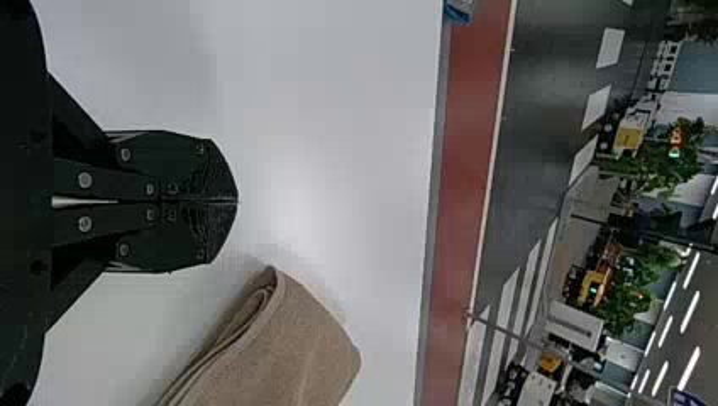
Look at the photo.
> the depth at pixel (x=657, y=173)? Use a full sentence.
In this image, the depth of pixel (x=657, y=173) is roughly 7.214 metres.
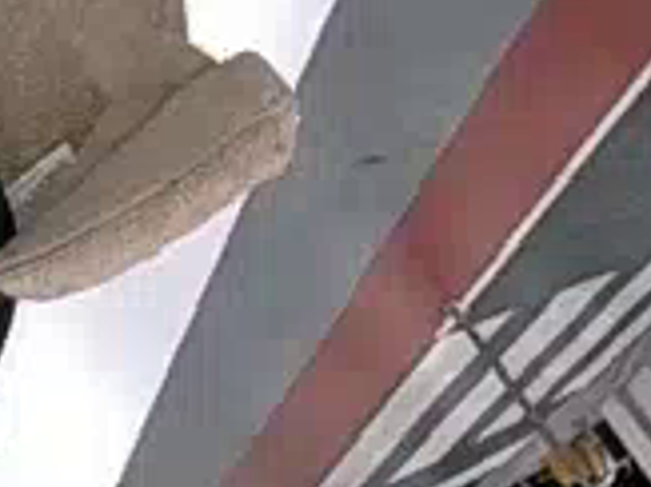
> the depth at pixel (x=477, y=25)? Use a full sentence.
In this image, the depth of pixel (x=477, y=25) is roughly 2.178 metres.
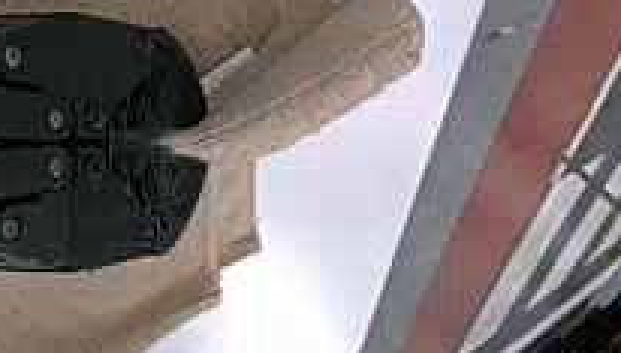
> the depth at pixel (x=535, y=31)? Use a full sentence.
In this image, the depth of pixel (x=535, y=31) is roughly 2.256 metres.
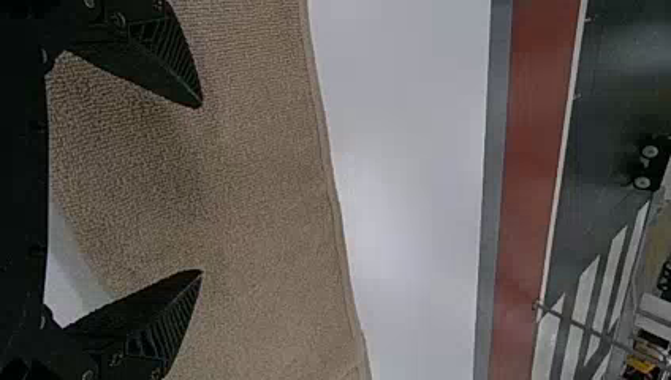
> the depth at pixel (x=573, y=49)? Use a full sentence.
In this image, the depth of pixel (x=573, y=49) is roughly 2.332 metres.
